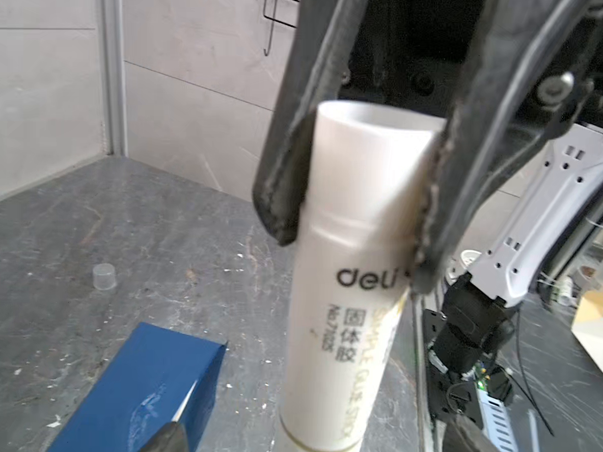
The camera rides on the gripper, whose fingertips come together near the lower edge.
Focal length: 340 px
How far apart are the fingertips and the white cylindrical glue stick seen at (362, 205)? roughly 0.070 m
